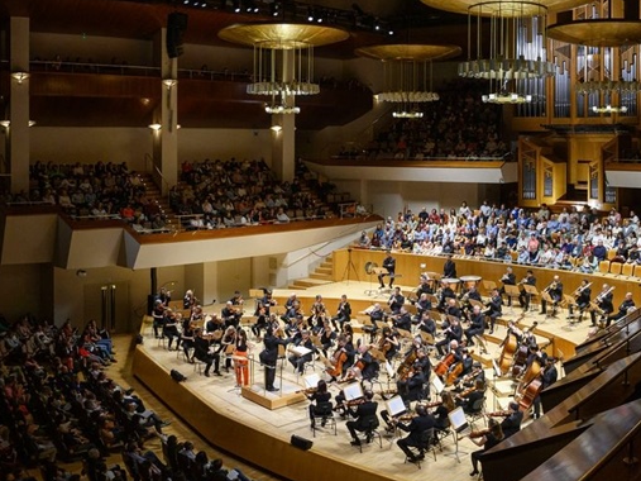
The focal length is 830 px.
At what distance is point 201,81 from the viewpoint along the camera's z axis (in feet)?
73.6

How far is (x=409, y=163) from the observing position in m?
24.0

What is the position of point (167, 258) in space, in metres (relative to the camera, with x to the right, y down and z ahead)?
(-3.52, 0.42, 19.31)

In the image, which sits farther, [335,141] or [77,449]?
[335,141]

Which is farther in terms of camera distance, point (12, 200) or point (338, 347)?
point (12, 200)

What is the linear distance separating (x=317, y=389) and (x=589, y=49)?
44.4 ft

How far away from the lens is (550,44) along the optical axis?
22.3 meters

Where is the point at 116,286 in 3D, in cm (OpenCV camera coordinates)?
(-527, 119, 2173)

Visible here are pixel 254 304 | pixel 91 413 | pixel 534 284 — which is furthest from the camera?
pixel 254 304

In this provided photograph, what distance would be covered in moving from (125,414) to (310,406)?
2.96 m

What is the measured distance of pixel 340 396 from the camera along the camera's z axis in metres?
12.3

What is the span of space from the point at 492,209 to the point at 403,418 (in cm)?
1186

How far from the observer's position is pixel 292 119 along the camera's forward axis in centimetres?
2485

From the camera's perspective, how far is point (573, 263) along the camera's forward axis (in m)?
18.5

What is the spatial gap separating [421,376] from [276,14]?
12.7 m

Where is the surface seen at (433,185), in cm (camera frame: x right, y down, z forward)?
(340, -166, 2510)

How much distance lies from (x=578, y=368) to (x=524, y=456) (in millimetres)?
2869

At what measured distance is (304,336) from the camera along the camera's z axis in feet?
48.8

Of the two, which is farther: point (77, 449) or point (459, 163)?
point (459, 163)

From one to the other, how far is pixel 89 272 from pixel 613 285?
12.6 meters

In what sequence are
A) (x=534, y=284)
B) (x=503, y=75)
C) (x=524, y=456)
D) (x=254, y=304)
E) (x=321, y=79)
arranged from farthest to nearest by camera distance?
(x=321, y=79) > (x=254, y=304) > (x=534, y=284) > (x=503, y=75) > (x=524, y=456)

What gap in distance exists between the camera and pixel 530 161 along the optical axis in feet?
74.2

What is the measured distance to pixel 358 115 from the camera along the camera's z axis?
27.0 metres
